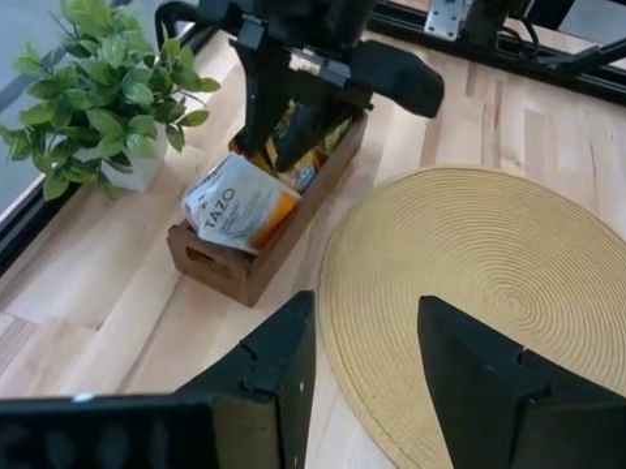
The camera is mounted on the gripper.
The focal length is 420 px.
The scene depth at the spot at [343, 252] is 41.1 cm.
Of the spot at [412, 65] and the spot at [569, 219], the lower depth value goes to the spot at [412, 65].
A string stretched from the spot at [462, 439] to the spot at [569, 219] would measure 47.4 cm.
Of the spot at [462, 439] and the spot at [605, 405], the camera is closer to the spot at [605, 405].
Measured from the camera, the spot at [507, 140] is 53.9 cm away.
The spot at [429, 186] has a depth from the camera of 47.2 cm.
